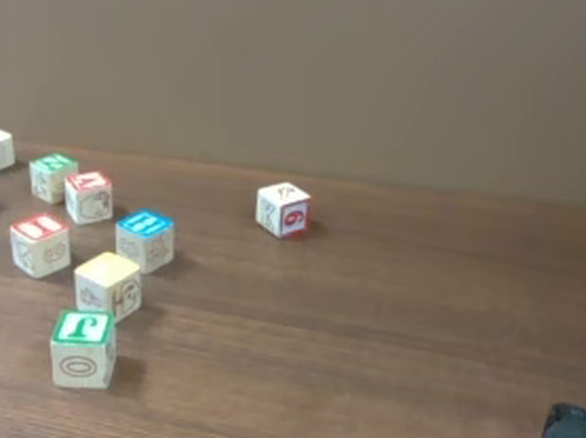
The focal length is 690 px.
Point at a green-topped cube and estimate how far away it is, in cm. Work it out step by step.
Position in the image: (85, 327)
Opposite edges: (83, 312), (83, 386)
Size in the image = 386 - 312 = 74 px
Physical size ~ 3.9 cm
Distance = focal length * physical size / size in the image = 690 * 3.9 / 74 = 36.4 cm
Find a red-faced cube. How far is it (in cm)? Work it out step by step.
Position in the image: (283, 201)
Opposite edges: (280, 237), (285, 184)
Size in the image = sqrt((285 - 280)**2 + (237 - 184)**2) = 53 px
Physical size ~ 4.0 cm
Distance = focal length * physical size / size in the image = 690 * 4.0 / 53 = 52.1 cm
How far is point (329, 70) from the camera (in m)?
0.592
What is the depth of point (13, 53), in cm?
65.6
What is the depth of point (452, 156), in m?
0.598
